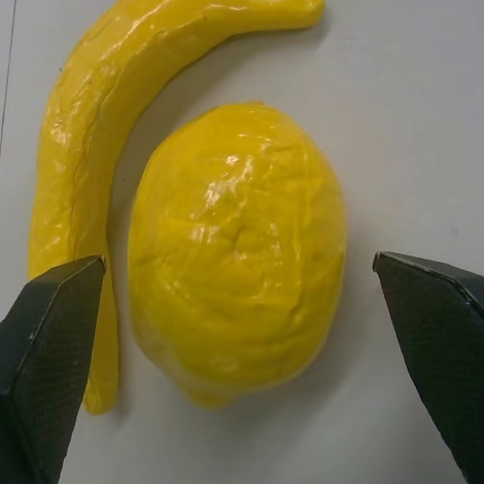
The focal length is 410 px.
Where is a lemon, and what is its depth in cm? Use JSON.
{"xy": [236, 253], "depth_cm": 7.6}
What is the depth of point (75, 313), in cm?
7.7
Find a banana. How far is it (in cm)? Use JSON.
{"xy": [123, 94], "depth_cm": 12.6}
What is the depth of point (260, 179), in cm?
7.8
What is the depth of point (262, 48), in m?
0.123
